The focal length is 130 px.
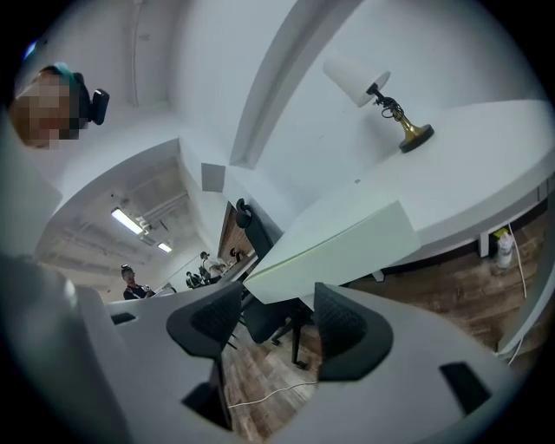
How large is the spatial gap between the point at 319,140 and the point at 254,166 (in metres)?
0.608

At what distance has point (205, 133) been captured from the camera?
98.7 centimetres

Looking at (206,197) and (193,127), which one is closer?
(193,127)

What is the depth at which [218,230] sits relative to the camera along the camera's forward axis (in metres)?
2.643

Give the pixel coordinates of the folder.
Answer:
(338,247)

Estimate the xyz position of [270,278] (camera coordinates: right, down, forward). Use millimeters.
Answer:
(-8, 83, 170)

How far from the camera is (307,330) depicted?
83.8 cm

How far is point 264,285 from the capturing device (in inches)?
7.12

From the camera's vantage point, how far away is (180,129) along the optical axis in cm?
98.9

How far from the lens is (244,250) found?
2705mm

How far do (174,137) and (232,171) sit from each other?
2.616 feet

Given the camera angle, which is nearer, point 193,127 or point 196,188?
point 193,127

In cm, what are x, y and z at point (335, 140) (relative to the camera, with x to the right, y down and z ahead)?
(31.0, -40.8, 59.2)

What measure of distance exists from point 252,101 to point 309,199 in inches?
28.89

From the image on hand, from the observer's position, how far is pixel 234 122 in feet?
2.389

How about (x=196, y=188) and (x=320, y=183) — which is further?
(x=196, y=188)

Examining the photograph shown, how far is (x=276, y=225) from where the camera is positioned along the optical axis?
102.5cm

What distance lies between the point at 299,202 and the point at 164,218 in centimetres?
418.0
